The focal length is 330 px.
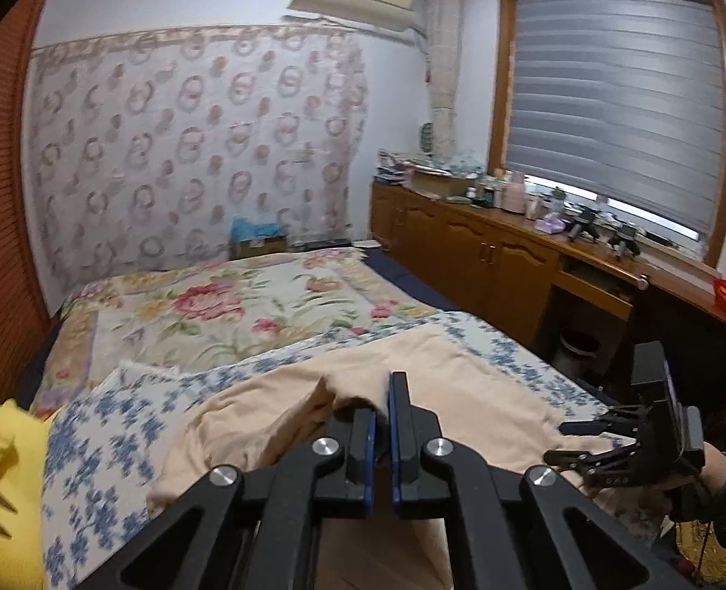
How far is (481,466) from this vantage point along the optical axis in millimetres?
69

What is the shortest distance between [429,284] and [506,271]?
1.975 feet

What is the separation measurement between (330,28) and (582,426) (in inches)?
95.18

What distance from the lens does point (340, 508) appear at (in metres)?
0.067

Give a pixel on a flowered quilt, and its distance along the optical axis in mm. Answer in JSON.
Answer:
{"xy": [227, 310], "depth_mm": 1072}

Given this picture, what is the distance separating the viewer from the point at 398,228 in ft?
7.258

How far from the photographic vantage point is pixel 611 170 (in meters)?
1.281

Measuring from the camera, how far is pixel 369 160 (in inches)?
90.36

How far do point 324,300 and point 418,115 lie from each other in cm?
191.7

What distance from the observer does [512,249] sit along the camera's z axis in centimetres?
145.0

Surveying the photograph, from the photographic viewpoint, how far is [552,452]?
280 mm

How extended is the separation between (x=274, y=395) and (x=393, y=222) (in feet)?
6.548

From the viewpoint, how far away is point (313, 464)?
0.073 metres

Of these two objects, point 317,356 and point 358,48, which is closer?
point 317,356

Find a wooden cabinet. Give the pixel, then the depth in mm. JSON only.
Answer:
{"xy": [474, 256], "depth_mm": 1660}

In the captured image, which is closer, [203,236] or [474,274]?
[474,274]

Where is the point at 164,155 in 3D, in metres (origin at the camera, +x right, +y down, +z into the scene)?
(-1.189, -0.819, 1.573)

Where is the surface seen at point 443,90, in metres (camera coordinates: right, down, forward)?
(0.532, -1.419, 1.920)

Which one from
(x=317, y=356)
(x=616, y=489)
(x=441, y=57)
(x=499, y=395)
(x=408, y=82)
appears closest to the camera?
(x=616, y=489)
